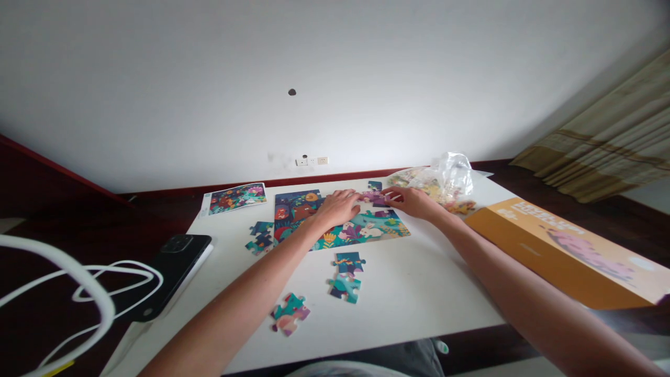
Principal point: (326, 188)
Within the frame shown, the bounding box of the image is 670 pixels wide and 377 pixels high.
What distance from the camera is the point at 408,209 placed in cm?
36.9

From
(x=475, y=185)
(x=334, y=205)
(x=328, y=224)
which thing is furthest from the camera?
(x=475, y=185)

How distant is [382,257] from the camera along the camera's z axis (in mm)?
329

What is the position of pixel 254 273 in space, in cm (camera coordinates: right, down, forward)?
(-11.3, 17.7, 25.4)

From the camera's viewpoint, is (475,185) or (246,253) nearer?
(246,253)

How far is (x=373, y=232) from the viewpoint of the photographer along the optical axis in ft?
1.242

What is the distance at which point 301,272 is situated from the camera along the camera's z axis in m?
0.313

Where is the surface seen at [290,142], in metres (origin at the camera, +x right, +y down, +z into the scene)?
(-0.283, -0.476, 1.281)

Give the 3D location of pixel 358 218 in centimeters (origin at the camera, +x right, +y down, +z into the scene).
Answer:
(8.2, 10.2, 41.3)

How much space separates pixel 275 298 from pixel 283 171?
1.237 m

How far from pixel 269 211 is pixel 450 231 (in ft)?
1.352

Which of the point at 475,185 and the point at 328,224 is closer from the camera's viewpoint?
the point at 328,224

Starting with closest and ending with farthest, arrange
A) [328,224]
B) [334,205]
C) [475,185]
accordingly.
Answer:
[328,224]
[334,205]
[475,185]

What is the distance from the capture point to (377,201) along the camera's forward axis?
0.443 metres

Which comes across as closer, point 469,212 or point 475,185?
point 469,212

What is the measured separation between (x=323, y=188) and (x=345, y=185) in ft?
0.239

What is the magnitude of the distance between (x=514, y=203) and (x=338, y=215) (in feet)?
1.330

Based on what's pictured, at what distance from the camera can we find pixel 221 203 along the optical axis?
1.562 ft

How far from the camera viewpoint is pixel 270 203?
46.7 centimetres

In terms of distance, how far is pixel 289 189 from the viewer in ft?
1.680

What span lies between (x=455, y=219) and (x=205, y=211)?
0.604 m

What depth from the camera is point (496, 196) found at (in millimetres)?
457

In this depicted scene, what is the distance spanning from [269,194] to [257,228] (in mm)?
146
